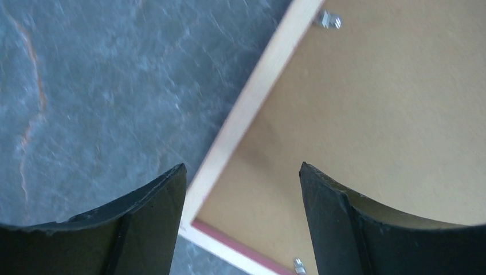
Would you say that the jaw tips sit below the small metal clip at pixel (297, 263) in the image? No.
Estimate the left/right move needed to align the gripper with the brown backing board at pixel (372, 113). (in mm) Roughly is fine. Close to 88 millimeters to the right.
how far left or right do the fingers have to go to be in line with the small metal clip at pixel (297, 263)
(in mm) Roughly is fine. Maybe 48 millimeters to the right.
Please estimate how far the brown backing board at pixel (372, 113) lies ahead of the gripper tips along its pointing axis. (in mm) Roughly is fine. 41 millimeters ahead.
